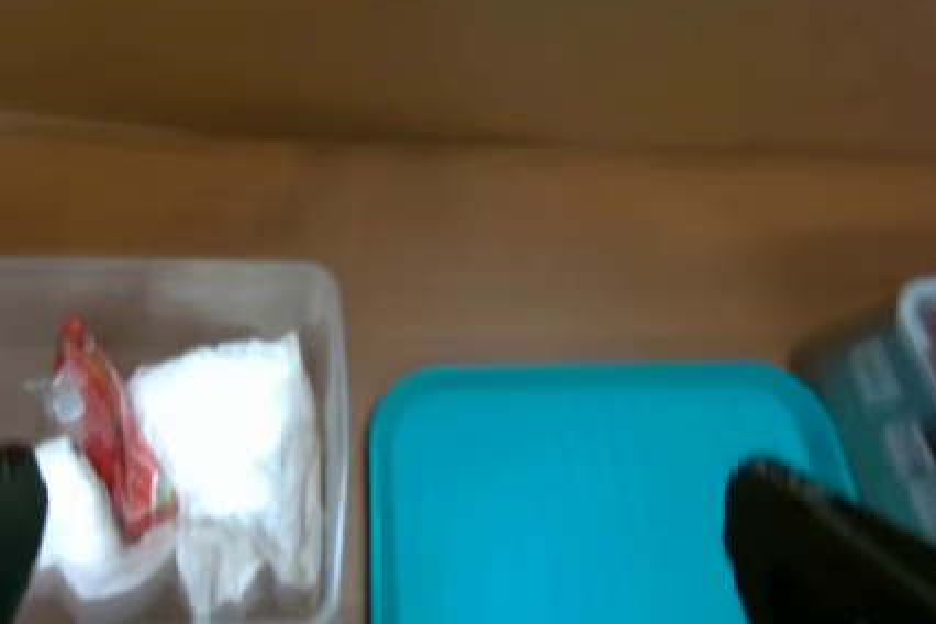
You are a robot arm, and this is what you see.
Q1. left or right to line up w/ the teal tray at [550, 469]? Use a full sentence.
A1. Relative to the gripper, the teal tray is on the right.

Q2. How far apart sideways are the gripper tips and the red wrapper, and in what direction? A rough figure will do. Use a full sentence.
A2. I need to move sideways to line up with the red wrapper, and the move is 175 millimeters left.

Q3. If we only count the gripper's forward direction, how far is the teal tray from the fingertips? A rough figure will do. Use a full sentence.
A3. To be level with the teal tray, the gripper must still advance 267 millimeters.

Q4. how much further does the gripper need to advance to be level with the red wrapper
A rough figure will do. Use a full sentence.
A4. For the fingertips to be even with the red wrapper, the arm must advance 260 millimeters.

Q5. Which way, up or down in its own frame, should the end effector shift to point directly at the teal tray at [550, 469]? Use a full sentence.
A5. In the tool frame, pointing straight at the teal tray at [550, 469] requires the gripper to move down.

